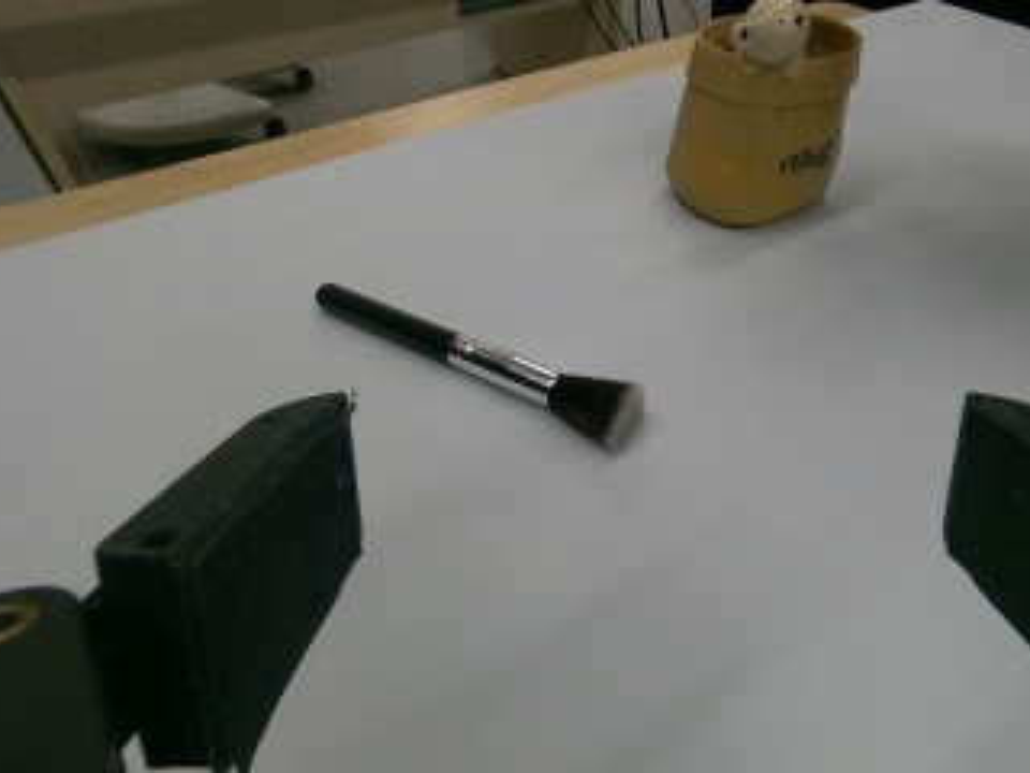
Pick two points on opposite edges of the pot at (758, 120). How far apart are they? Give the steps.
Actual size ≈ 7.5 cm
Edges: (684, 95), (841, 131)
Size in the image = sqrt((841 - 684)^2 + (131 - 95)^2) = 161 px
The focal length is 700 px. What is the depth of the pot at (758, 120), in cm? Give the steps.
Depth = focal length * actual size / size in the image = 700 * 7.5 / 161 = 32.6 cm
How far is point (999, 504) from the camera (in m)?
0.086
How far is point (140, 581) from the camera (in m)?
0.060
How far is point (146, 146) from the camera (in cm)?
168.7
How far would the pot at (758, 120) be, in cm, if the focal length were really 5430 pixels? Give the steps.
Depth = focal length * actual size / size in the image = 5430 * 7.5 / 161 = 253.0 cm
